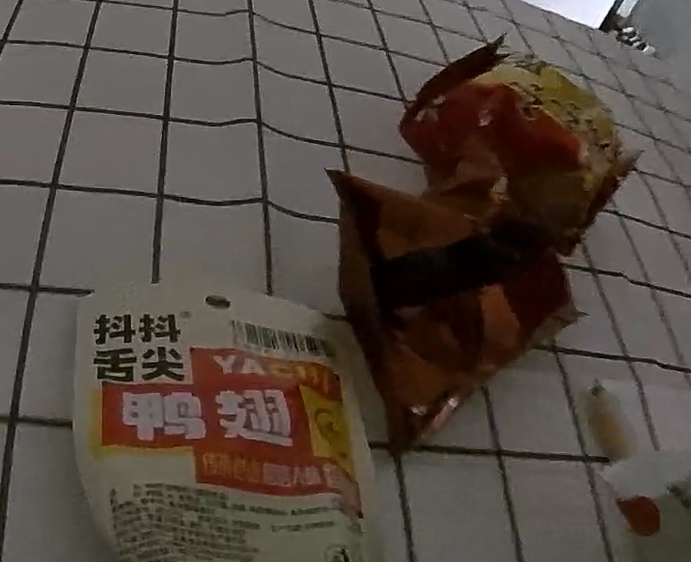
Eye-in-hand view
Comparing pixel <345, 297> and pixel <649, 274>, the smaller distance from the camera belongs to pixel <345, 297>.
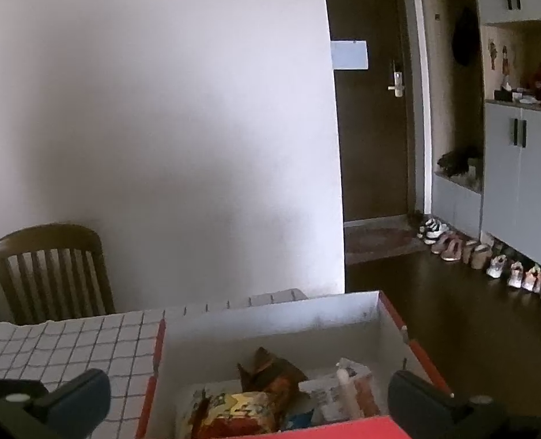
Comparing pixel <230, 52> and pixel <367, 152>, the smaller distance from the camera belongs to pixel <230, 52>.
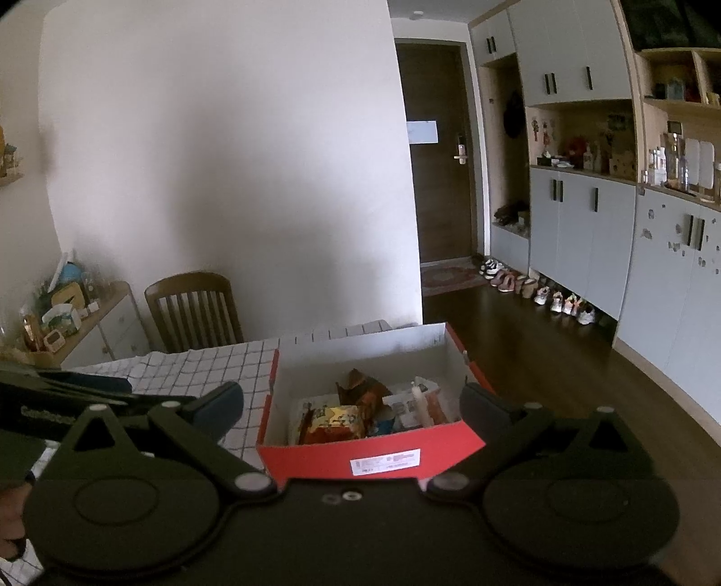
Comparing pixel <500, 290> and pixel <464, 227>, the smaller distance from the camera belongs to pixel <500, 290>.
